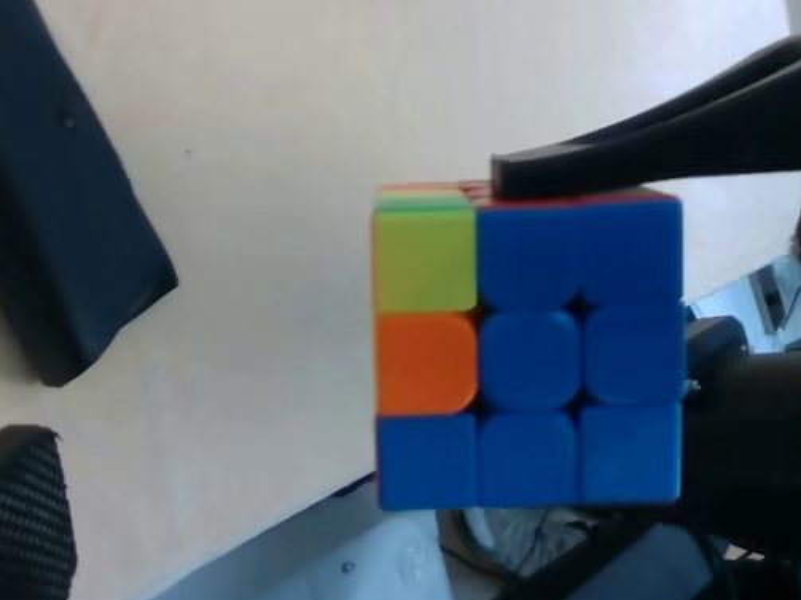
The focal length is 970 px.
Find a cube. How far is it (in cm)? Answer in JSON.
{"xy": [529, 352], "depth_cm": 15.4}
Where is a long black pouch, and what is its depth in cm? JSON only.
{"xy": [35, 144], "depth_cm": 36.2}
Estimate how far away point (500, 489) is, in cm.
15.7
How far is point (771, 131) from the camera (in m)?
0.167
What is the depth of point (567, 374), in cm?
15.4
